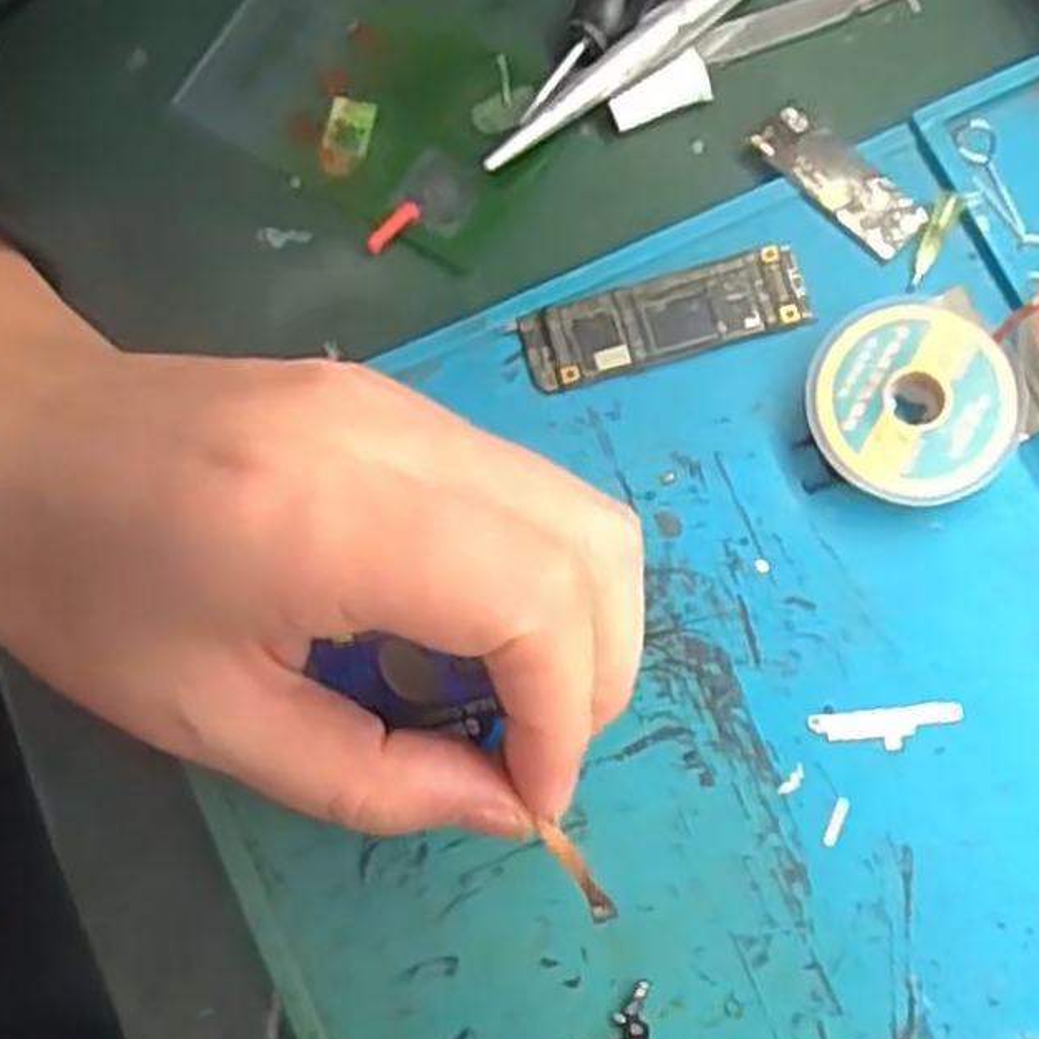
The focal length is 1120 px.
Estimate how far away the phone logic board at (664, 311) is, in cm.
25.2
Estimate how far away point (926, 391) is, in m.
0.24
